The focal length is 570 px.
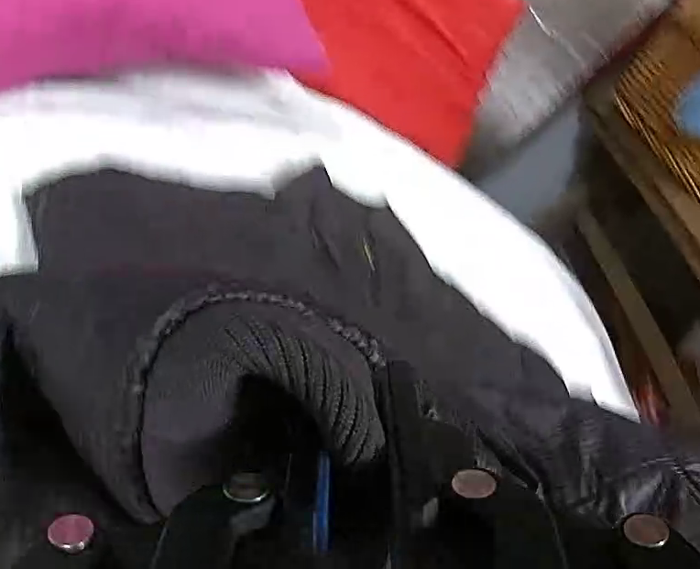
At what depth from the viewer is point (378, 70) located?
796mm

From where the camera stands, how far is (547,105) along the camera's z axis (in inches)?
42.89

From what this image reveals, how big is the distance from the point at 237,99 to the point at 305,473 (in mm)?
516

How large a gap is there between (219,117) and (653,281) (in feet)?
3.14

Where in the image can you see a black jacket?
(184,246)

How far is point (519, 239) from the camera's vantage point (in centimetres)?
85.0

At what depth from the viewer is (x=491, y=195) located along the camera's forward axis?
4.267 feet

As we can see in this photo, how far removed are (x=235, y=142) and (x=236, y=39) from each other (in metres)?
0.10

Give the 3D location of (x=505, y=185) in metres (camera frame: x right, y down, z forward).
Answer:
(0.366, -0.229, 1.274)

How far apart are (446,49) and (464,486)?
2.933 ft

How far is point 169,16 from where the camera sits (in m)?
0.38

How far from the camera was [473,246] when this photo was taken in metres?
0.70

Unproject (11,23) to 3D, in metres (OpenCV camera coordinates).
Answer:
(-0.231, -0.171, 0.300)

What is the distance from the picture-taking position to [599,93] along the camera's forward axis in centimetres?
103.2

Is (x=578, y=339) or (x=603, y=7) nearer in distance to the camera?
(x=578, y=339)

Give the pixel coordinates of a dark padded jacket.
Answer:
[184,300]

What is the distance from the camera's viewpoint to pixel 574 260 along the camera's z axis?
1257mm

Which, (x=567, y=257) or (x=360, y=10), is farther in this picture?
(x=567, y=257)

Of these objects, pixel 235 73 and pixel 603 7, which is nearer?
pixel 235 73

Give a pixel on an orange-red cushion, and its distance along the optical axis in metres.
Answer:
(395, 16), 0.813 metres
